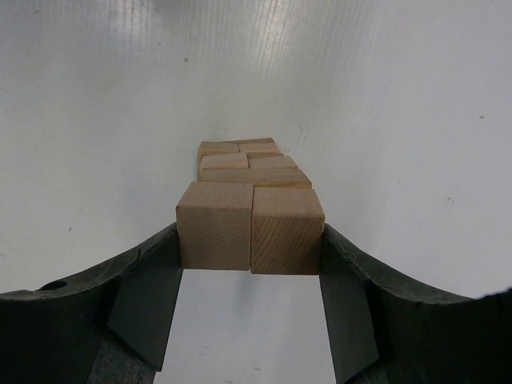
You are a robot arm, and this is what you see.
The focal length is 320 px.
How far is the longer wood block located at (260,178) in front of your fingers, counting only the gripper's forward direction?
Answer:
Approx. 0.033m
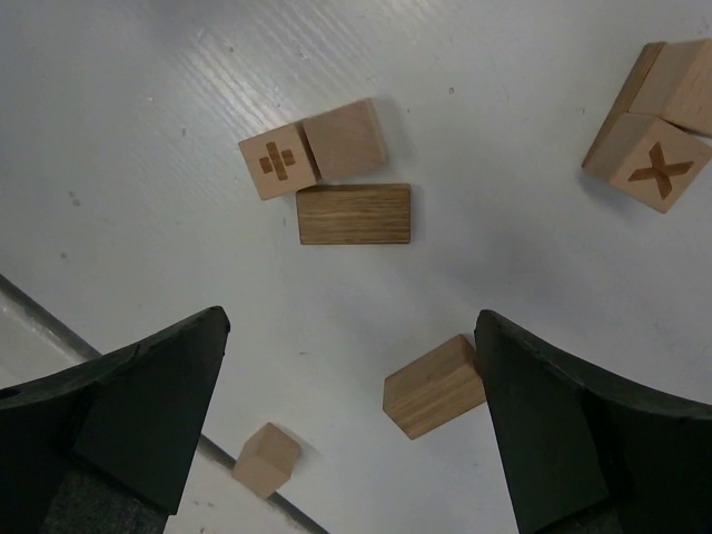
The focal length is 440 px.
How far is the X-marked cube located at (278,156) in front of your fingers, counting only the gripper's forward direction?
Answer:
Approx. 0.089m
